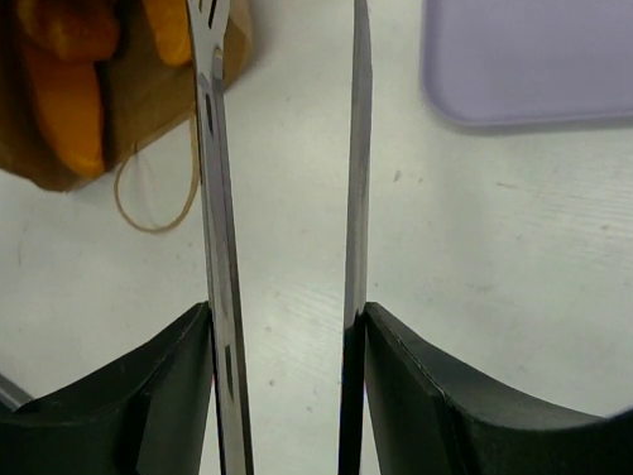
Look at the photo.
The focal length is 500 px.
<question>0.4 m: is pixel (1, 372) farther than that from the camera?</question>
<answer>Yes</answer>
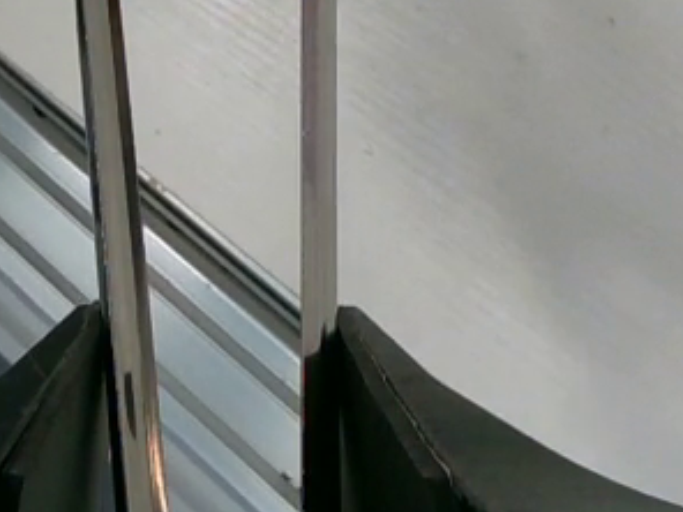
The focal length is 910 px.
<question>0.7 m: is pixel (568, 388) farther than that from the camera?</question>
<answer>No</answer>
